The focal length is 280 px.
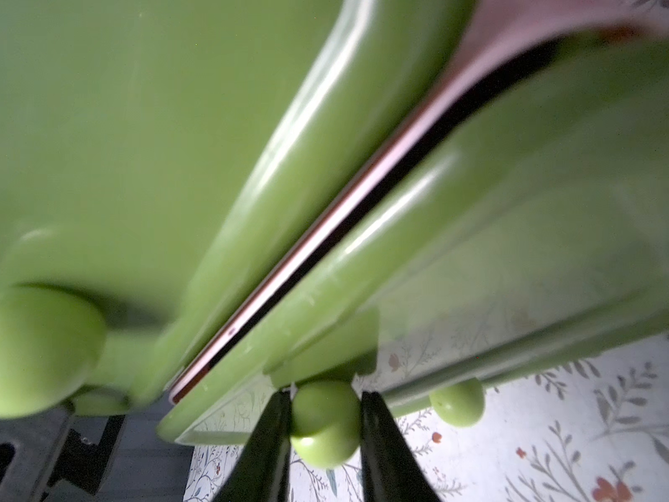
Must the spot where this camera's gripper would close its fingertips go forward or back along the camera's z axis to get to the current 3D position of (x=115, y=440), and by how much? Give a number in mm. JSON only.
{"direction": "forward", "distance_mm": 75}

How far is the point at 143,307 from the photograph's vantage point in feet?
0.20

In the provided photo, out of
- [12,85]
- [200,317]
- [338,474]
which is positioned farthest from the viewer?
[338,474]

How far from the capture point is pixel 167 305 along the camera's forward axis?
61 millimetres

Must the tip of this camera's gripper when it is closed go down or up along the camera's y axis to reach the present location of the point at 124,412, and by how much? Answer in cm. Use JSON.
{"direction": "down", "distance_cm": 1.8}

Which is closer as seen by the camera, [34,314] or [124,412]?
[34,314]

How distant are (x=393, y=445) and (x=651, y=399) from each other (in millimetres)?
120

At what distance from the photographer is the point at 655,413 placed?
11.4 centimetres

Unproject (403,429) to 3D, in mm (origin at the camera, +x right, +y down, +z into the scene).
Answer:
(48, 115, 198)

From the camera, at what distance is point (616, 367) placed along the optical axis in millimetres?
126

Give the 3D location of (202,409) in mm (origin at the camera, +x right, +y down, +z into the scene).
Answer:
(-48, 54, 103)

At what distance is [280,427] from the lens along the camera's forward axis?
0.08 metres

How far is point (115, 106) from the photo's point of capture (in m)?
0.03

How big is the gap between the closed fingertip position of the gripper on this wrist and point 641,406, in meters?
0.13

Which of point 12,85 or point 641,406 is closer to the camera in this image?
point 12,85

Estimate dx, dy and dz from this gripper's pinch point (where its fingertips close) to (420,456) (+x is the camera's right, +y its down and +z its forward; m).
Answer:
(0.056, 0.074, 0.088)

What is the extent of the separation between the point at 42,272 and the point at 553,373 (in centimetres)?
19.3

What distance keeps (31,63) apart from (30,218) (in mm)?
21

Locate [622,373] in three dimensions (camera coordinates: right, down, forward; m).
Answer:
(0.123, 0.049, 0.124)

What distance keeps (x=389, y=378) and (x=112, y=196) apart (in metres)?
0.10

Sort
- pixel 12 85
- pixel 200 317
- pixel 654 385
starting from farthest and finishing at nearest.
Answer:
pixel 654 385 > pixel 200 317 > pixel 12 85

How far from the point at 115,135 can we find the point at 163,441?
2.301 feet

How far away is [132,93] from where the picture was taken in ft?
0.11

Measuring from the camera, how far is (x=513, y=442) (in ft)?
0.48

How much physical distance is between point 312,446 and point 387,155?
0.256ft

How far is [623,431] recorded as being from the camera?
0.389 ft

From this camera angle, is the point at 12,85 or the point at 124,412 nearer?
the point at 12,85
